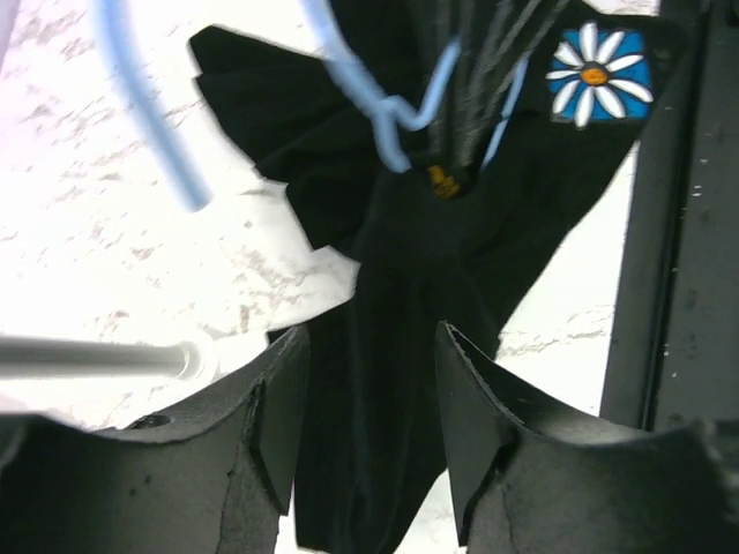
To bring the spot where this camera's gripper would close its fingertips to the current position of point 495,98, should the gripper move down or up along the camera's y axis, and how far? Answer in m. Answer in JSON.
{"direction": "up", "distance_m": 0.092}

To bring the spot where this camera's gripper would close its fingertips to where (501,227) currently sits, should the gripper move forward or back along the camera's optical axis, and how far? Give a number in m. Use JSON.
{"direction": "forward", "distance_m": 0.180}

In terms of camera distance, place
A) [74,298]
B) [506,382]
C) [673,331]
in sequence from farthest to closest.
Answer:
[74,298]
[673,331]
[506,382]

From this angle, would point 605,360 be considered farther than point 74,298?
No

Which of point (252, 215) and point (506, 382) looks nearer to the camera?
point (506, 382)

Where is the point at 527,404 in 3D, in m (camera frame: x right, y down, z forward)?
(0.028, 0.023, 0.082)

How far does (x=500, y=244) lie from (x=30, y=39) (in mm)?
608

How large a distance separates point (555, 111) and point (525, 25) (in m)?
0.183

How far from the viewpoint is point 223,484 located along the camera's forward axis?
6.7 centimetres

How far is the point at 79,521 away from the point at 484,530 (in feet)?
0.219

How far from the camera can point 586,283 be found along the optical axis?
13.39 inches

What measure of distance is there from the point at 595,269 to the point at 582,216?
4.1 cm

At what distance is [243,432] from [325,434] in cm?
31.2

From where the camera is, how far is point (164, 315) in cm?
43.4

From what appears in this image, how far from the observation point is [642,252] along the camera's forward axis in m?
0.336

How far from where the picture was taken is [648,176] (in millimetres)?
342

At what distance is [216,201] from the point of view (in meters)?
0.437

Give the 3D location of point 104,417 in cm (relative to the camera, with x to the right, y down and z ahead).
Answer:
(-26.4, 13.5, 43.6)

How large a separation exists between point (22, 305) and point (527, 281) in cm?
51.8

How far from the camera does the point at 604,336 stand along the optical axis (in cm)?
33.2

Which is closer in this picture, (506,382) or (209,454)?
(209,454)

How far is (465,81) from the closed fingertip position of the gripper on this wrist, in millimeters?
98

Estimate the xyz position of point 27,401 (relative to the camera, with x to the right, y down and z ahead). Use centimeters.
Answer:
(-36.2, 12.7, 46.4)

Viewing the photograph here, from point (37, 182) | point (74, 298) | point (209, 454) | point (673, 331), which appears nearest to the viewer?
point (209, 454)

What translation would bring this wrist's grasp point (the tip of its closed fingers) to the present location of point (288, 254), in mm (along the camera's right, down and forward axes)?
(-78, -40, 259)

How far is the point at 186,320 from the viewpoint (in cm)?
42.7

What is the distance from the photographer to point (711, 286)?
31.6cm
